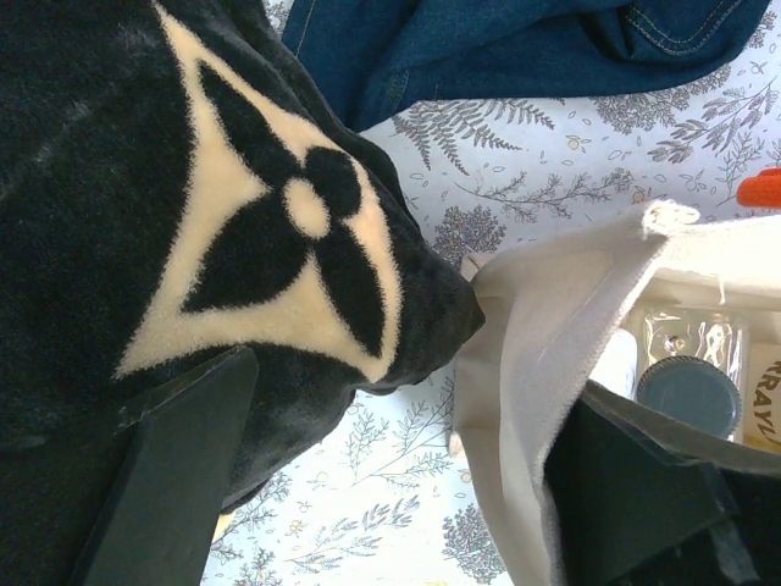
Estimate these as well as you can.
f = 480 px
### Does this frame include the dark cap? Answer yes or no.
Yes.

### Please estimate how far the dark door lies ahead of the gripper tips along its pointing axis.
This image doesn't seem to have a dark door in it.

